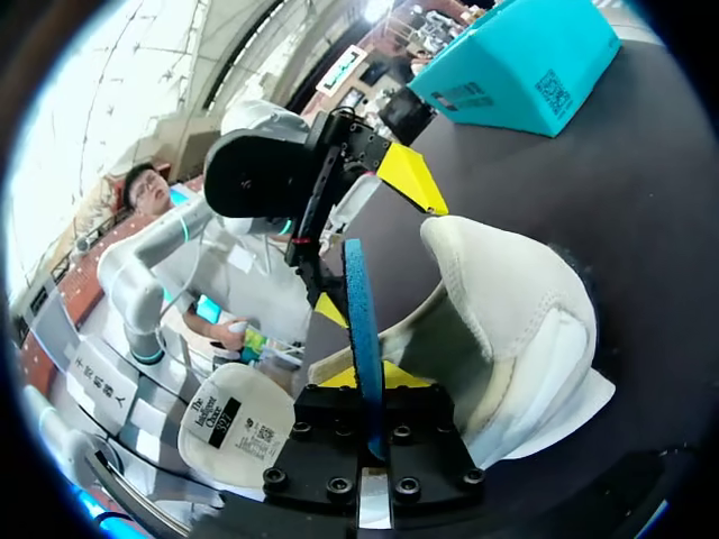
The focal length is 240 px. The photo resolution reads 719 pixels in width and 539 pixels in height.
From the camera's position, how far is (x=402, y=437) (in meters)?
0.060

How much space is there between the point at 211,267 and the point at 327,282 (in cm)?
78.2

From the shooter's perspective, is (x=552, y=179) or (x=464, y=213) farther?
(x=464, y=213)

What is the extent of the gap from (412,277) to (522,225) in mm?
159

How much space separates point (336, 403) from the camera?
72mm

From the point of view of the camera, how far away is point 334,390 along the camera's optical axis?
8.1cm

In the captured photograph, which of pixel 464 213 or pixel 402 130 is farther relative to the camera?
pixel 402 130

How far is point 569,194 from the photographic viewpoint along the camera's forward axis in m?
0.142

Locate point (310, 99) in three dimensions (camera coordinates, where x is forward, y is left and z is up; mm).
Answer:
(5105, 1817, 4980)

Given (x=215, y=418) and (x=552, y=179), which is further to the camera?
(x=552, y=179)

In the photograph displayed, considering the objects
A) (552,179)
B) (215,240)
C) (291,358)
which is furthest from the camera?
(291,358)

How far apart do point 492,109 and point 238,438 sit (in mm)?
424

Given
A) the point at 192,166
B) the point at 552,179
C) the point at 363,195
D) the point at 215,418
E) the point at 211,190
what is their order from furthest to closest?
the point at 192,166 → the point at 363,195 → the point at 552,179 → the point at 211,190 → the point at 215,418

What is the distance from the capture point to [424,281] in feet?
0.918

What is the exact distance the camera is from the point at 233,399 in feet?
0.328

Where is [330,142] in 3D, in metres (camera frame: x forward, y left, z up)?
(0.133, 0.028, 0.086)

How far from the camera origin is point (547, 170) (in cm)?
17.1

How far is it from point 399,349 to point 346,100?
6.989 meters

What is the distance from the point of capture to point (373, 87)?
480.1 cm

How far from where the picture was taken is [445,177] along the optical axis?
14.29 inches

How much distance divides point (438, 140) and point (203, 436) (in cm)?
62.4

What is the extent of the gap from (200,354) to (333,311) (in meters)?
2.701

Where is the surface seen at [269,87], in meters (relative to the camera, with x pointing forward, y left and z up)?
(4.525, 2.973, 5.305)
